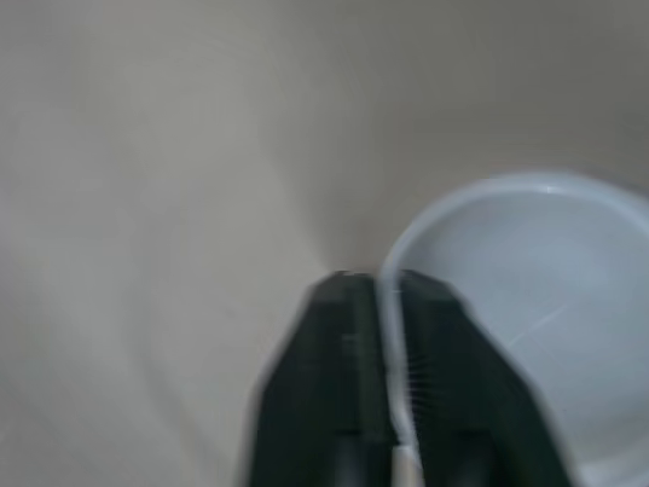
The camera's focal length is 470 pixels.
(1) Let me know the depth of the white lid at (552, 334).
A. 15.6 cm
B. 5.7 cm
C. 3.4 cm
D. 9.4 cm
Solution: D. 9.4 cm
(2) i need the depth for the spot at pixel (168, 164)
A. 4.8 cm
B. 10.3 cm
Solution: B. 10.3 cm
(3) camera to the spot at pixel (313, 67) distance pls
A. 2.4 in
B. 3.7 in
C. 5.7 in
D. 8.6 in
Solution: B. 3.7 in
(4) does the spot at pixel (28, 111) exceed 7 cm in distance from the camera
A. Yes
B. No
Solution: A. Yes
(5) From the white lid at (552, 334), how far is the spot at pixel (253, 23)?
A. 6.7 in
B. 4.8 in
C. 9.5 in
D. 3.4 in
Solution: D. 3.4 in
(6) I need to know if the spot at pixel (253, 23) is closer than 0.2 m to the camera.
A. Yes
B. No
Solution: A. Yes
